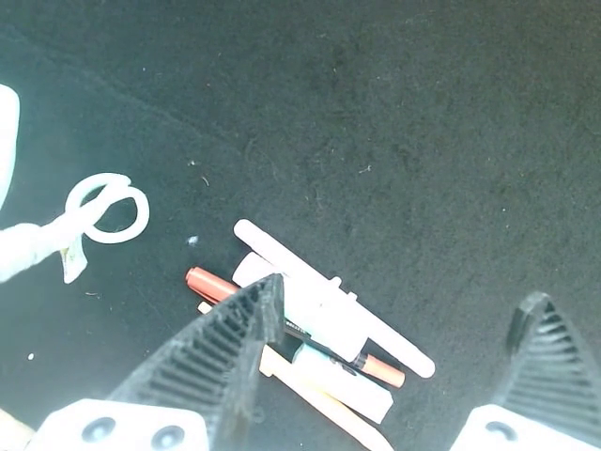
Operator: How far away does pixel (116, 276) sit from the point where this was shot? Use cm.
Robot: 25.8
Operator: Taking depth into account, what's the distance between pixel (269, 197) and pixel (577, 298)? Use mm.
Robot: 190
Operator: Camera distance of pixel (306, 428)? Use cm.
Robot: 25.7
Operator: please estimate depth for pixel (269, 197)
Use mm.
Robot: 254
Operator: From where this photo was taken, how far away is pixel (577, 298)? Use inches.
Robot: 9.8
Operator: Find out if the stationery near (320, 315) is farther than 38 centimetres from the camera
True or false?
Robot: false
